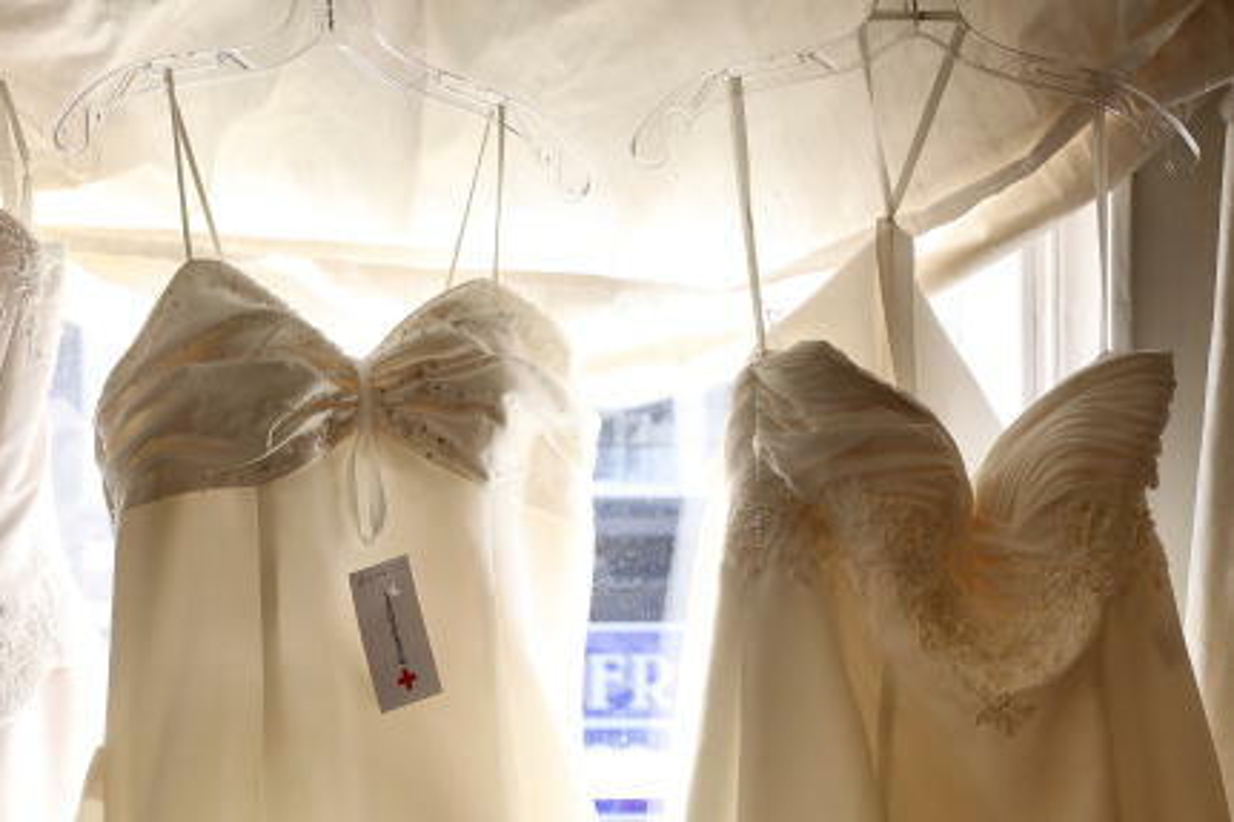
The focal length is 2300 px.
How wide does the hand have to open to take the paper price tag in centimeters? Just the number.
5
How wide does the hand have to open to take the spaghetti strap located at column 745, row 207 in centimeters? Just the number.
1
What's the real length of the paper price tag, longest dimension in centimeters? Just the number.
11
